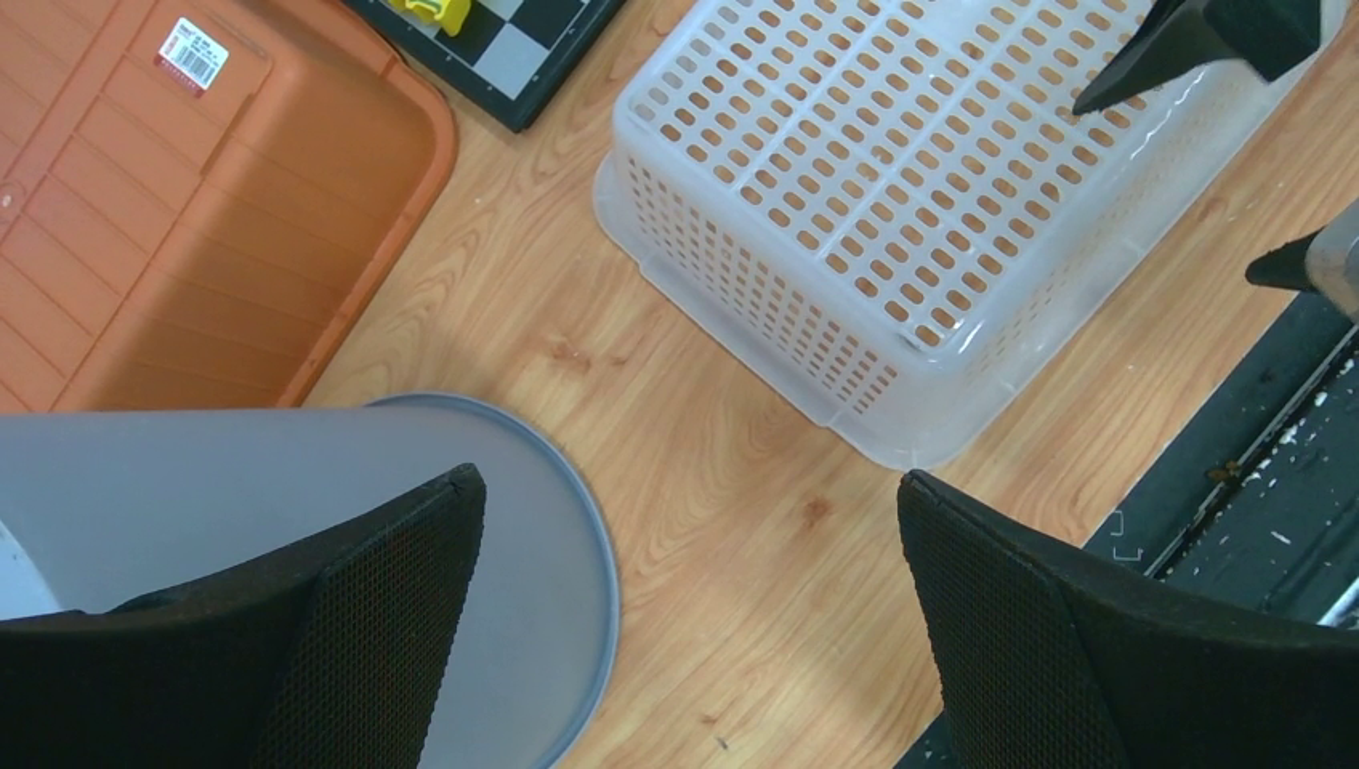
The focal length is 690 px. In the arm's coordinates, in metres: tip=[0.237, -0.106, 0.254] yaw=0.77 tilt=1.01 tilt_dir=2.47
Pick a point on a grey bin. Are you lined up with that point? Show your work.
Grey bin: pixel (148, 497)
Where the gripper would land, going straight down: (783, 477)
Gap right in the picture ≈ -0.151 m
Gap up in the picture ≈ -0.008 m
Picture right, in the arm's axes = (cos(yaw), sin(yaw)) = (cos(0.77), sin(0.77)) = (0.718, 0.696)
Picture up, in the arm's axes = (-sin(yaw), cos(yaw)) = (-0.696, 0.718)
Move = gap right × picture right + gap up × picture up = -0.151 × (0.718, 0.696) + (-0.008) × (-0.696, 0.718) = (-0.103, -0.111) m
Target = tip + move = (0.237, -0.106) + (-0.103, -0.111) = (0.134, -0.217) m
Distance to move = √((-0.103)² + (-0.111)²) = 0.151 m
Lined up (within 0.02 m)? 0.151 ≥ 0.02, so no
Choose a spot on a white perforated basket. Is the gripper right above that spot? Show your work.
White perforated basket: pixel (866, 199)
Where the gripper would land, going straight down: (783, 477)
Gap right in the picture ≈ 0.044 m
Gap up in the picture ≈ 0.116 m
Picture right, in the arm's axes = (cos(yaw), sin(yaw)) = (cos(0.77), sin(0.77)) = (0.718, 0.696)
Picture up, in the arm's axes = (-sin(yaw), cos(yaw)) = (-0.696, 0.718)
Move = gap right × picture right + gap up × picture up = 0.044 × (0.718, 0.696) + 0.116 × (-0.696, 0.718) = (-0.049, 0.114) m
Target = tip + move = (0.237, -0.106) + (-0.049, 0.114) = (0.188, 0.008) m
Distance to move = √((-0.049)² + 0.114²) = 0.124 m
Lined up (within 0.02 m)? 0.124 ≥ 0.02, so no
